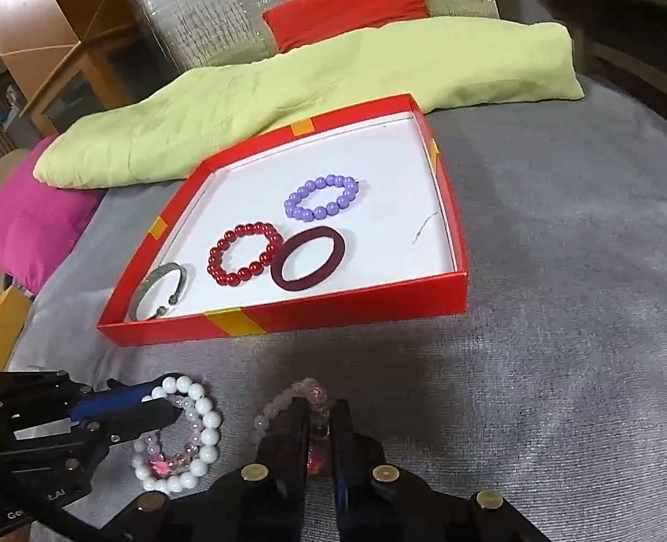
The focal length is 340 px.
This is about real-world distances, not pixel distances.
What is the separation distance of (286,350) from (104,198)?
0.574 metres

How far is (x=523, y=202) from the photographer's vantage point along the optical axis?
0.208 meters

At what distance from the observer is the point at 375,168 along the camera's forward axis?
278 mm

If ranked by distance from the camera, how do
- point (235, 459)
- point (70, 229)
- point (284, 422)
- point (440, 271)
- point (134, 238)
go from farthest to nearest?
1. point (70, 229)
2. point (134, 238)
3. point (440, 271)
4. point (235, 459)
5. point (284, 422)

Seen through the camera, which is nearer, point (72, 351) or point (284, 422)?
point (284, 422)

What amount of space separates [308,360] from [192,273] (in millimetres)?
144

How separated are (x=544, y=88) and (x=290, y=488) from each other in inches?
17.80

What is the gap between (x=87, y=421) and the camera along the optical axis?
0.405 feet

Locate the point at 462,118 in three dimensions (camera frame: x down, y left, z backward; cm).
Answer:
(-17.0, -14.1, -32.3)

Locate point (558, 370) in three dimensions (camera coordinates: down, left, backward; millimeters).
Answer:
(41, -104, -123)

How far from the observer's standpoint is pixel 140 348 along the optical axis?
0.739 ft

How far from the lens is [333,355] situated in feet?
0.551

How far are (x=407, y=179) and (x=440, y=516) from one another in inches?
9.26

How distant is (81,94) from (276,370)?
1129mm

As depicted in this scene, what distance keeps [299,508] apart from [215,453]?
106 millimetres

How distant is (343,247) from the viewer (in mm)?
213

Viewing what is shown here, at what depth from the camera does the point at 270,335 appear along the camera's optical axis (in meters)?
0.191

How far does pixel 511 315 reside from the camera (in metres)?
0.152

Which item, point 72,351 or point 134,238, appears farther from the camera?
point 134,238

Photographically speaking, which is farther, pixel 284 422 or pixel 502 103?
pixel 502 103

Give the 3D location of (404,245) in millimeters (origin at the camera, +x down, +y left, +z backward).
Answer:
(-16, -44, -204)

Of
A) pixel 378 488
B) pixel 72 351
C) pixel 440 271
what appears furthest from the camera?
pixel 72 351

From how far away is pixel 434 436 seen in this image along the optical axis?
12.3 centimetres
